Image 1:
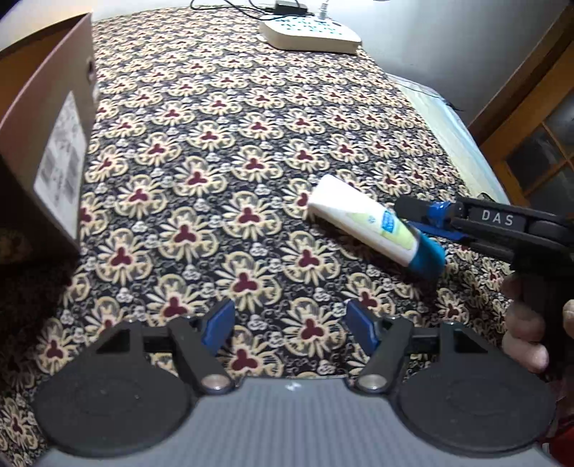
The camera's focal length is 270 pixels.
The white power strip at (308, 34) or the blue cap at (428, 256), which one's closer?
The blue cap.
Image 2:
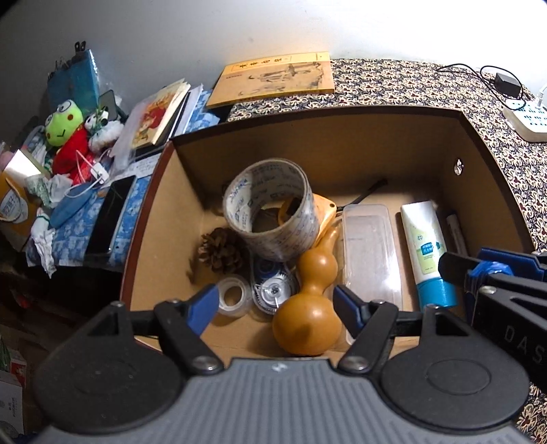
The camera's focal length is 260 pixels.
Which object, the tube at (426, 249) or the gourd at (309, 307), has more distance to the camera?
The tube.
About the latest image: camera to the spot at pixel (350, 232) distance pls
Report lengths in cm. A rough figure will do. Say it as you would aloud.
Twenty-five centimetres.
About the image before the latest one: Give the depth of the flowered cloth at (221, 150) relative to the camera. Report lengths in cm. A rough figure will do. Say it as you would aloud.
Twenty-two centimetres.
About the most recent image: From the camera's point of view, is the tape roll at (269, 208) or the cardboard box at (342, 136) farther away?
The tape roll.
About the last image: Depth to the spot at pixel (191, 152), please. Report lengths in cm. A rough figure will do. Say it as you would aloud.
Twenty-six centimetres.
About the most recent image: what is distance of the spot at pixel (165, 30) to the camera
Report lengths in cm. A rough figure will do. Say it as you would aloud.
Forty-three centimetres.
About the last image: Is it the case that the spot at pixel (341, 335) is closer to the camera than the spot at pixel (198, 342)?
No.
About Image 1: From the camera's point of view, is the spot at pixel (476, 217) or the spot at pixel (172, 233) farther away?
The spot at pixel (172, 233).
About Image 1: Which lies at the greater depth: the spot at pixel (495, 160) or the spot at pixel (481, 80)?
The spot at pixel (495, 160).
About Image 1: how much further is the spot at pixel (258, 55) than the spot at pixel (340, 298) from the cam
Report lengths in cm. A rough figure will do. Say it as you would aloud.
Twelve centimetres.
